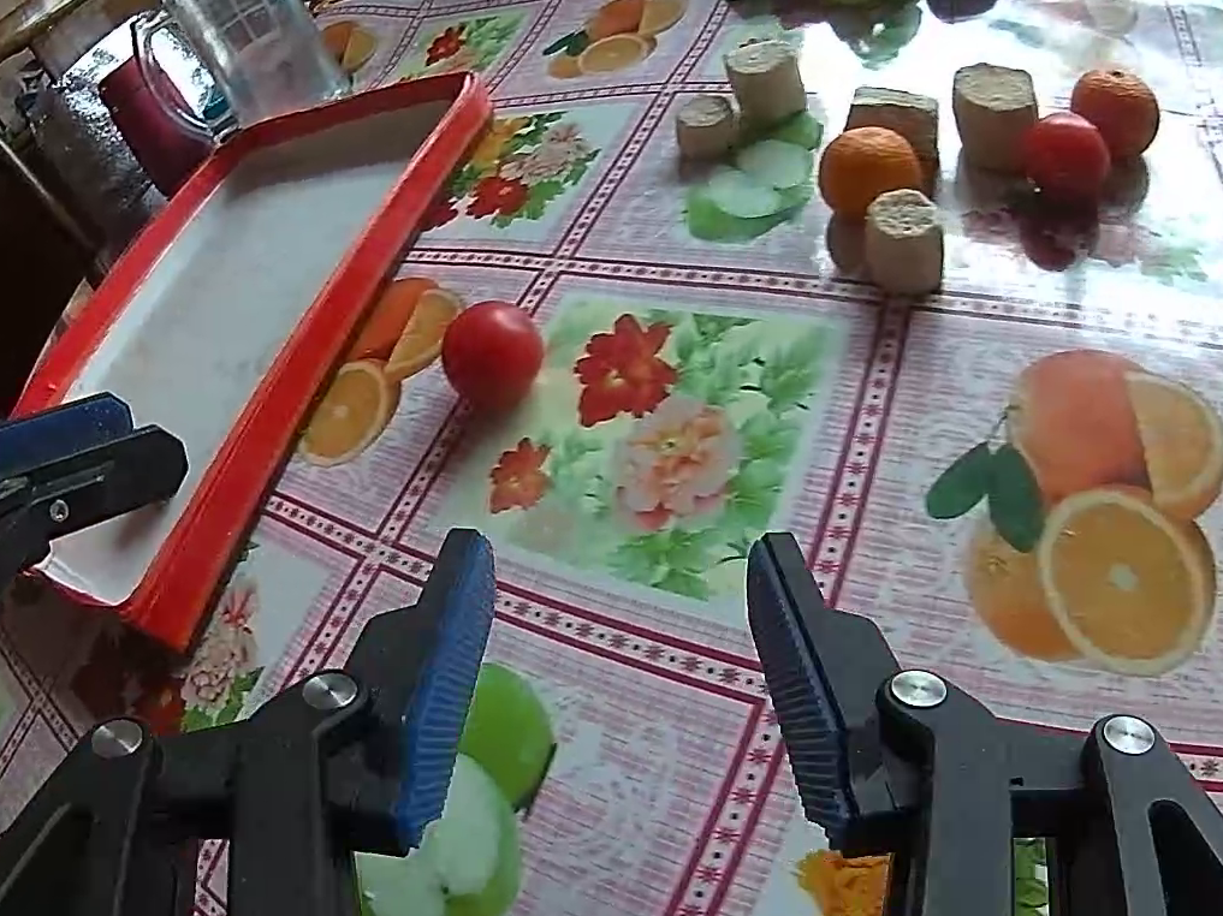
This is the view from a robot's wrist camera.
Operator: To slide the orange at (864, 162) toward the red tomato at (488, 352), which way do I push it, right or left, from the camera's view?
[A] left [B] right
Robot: A
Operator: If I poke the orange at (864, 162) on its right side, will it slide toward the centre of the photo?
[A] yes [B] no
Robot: A
